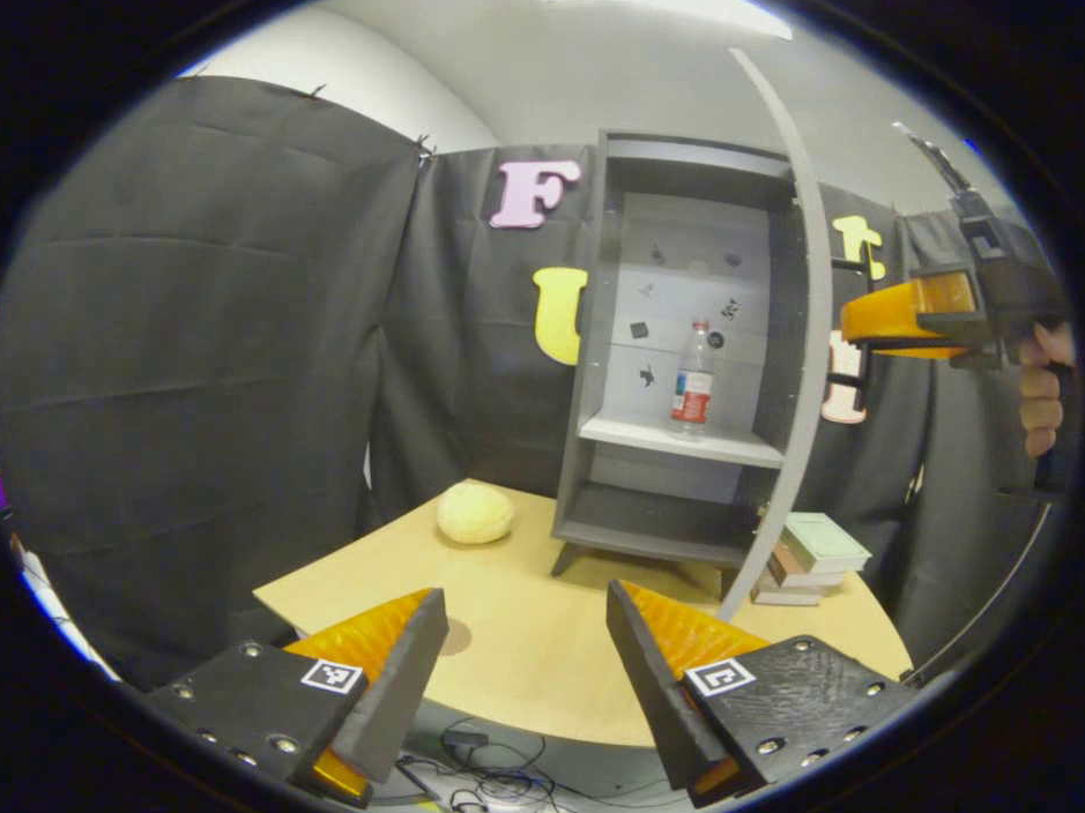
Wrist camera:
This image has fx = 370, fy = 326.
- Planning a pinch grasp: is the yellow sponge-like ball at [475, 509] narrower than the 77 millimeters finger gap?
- No.
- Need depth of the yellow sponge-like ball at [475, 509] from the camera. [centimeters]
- Roughly 77.1 centimeters.
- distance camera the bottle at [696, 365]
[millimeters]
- Roughly 586 millimeters.
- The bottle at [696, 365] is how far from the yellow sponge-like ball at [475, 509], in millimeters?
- Roughly 557 millimeters.
